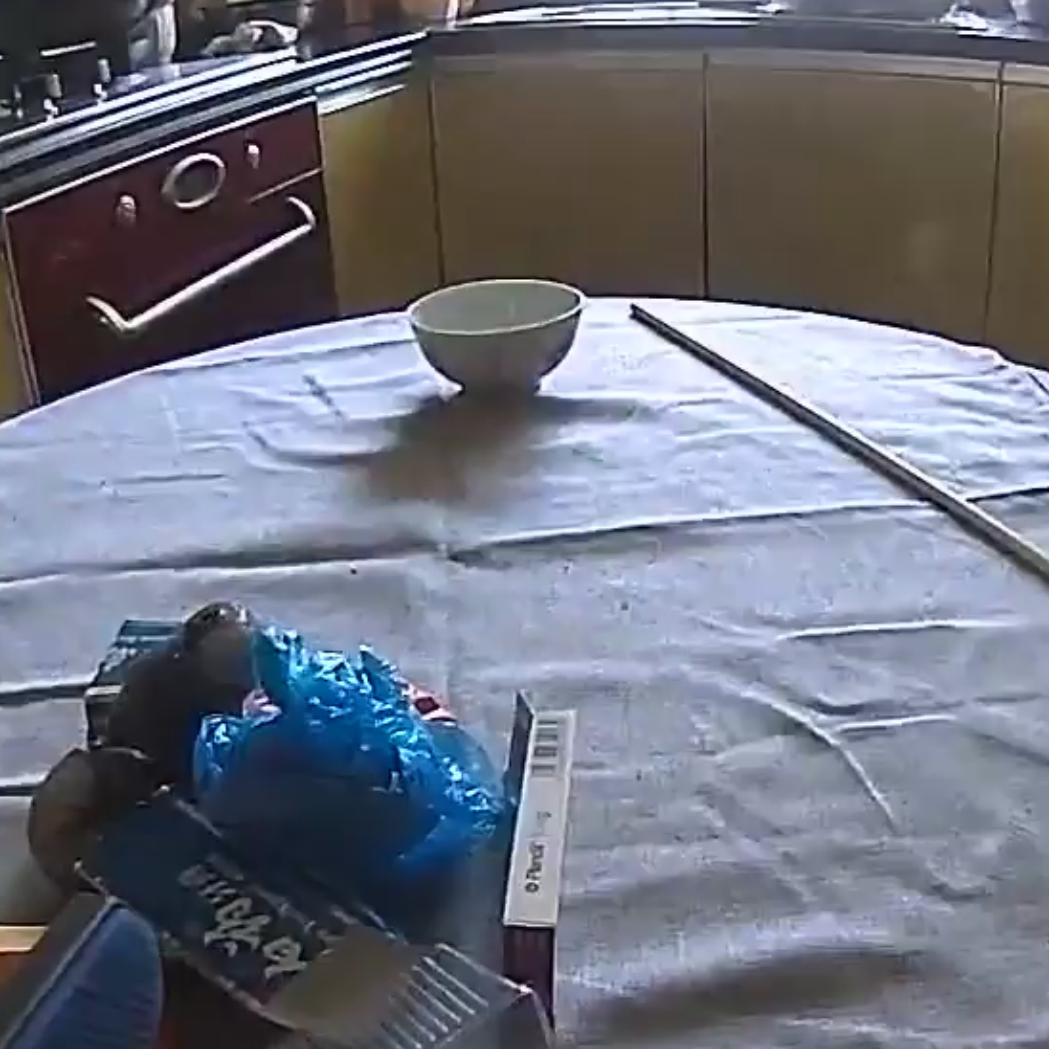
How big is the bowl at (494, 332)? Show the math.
Physical size ≈ 10.2 cm
Edges: (414, 337), (573, 337)
Apparent size = 573 - 414 = 159 px
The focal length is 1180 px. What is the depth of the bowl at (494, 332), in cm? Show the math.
Depth = focal length · physical size / apparent size = 1180 · 10.2 / 159 = 75.7 cm
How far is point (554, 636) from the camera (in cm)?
52.2
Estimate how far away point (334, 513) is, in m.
0.630
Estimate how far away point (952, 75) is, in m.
1.540
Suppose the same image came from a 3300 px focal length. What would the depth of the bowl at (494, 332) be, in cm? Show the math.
Depth = focal length · physical size / apparent size = 3300 · 10.2 / 159 = 211.7 cm
